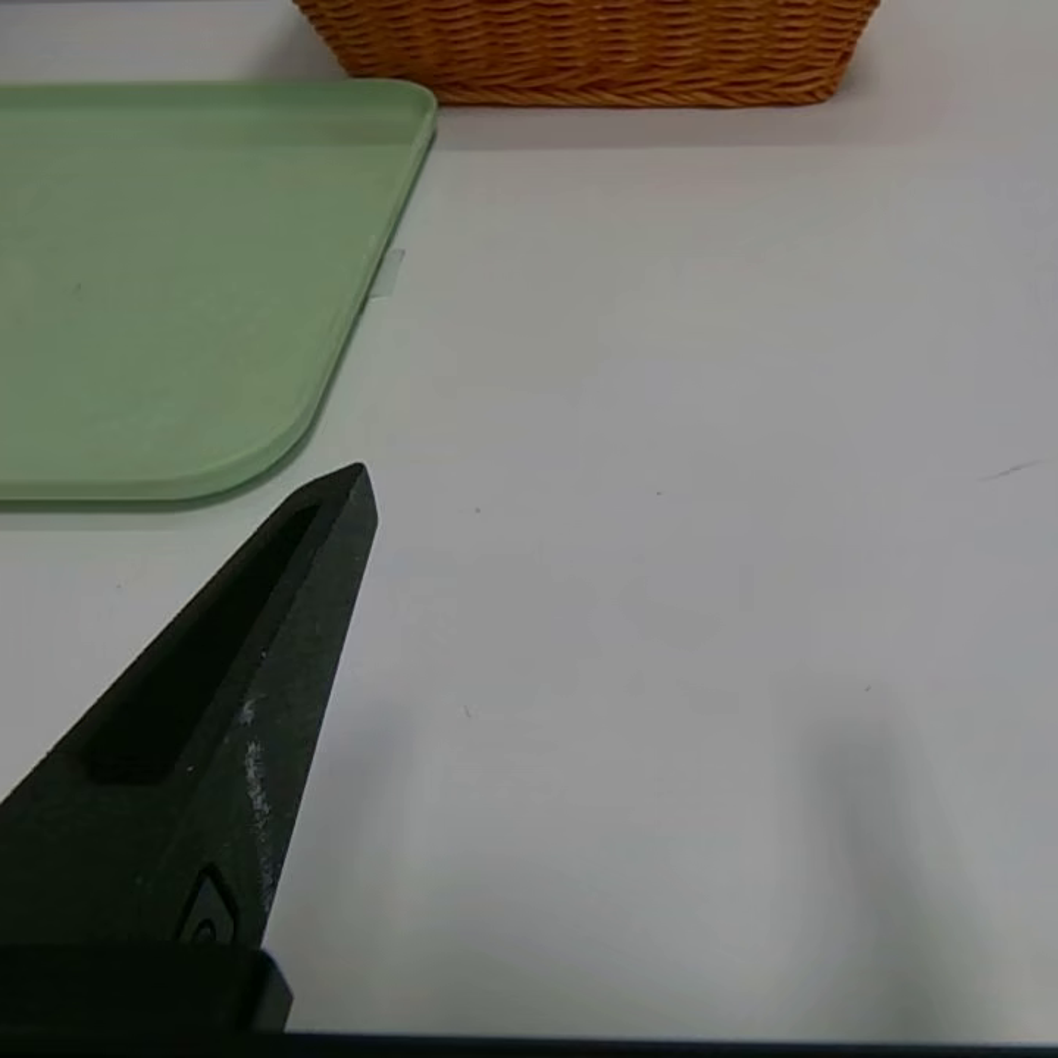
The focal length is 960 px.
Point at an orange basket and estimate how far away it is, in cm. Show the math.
Position in the image: (510, 53)
Opposite edges: (335, 53), (851, 53)
Apparent size = 851 - 335 = 516 px
Physical size ~ 23.1 cm
Depth = focal length * physical size / apparent size = 960 * 23.1 / 516 = 43.0 cm
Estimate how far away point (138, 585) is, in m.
0.236
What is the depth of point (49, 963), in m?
0.061
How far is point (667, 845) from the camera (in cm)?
18.5
